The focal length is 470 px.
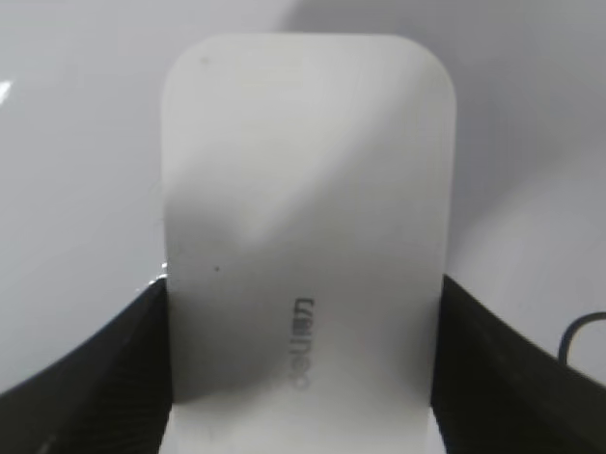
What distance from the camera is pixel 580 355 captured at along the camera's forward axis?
186 millimetres

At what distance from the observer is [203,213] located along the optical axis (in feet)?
0.34

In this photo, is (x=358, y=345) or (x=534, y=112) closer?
(x=358, y=345)

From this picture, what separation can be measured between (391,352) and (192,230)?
52mm

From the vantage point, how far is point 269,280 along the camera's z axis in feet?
0.34

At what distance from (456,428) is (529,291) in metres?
0.10

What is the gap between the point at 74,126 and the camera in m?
0.18

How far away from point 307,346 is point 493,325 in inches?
1.56

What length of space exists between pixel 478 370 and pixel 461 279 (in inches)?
3.95

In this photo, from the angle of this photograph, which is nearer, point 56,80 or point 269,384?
point 269,384

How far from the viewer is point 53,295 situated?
199 millimetres

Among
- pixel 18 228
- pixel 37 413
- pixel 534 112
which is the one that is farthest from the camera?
pixel 18 228

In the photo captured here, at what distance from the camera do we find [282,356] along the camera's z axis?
108mm

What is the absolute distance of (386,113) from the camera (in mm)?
98

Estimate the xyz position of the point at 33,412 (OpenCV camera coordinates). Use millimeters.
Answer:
(-37, 25, 67)

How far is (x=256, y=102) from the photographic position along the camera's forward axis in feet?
0.32

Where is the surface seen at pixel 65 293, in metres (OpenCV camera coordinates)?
(-0.098, 0.027, 0.198)

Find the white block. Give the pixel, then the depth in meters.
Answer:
(305, 235), 0.103 meters
